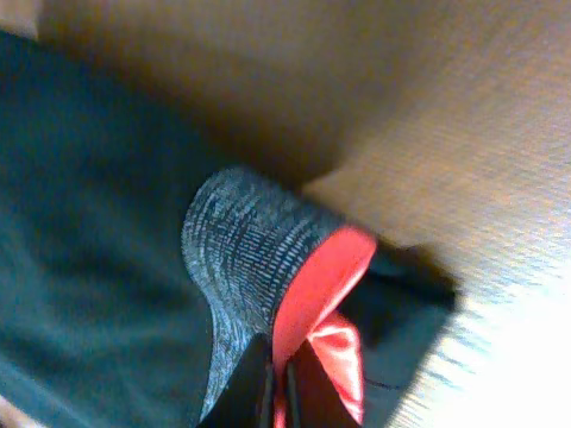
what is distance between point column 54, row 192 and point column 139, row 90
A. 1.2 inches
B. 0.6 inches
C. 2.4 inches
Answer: C
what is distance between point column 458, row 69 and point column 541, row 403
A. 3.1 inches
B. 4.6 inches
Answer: B
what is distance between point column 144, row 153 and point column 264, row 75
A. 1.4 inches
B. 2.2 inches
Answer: B
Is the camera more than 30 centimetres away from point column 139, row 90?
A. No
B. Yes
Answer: A
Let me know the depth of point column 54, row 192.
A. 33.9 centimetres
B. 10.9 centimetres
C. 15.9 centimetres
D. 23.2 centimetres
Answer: C
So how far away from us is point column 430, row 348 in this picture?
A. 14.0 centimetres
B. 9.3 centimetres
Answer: A
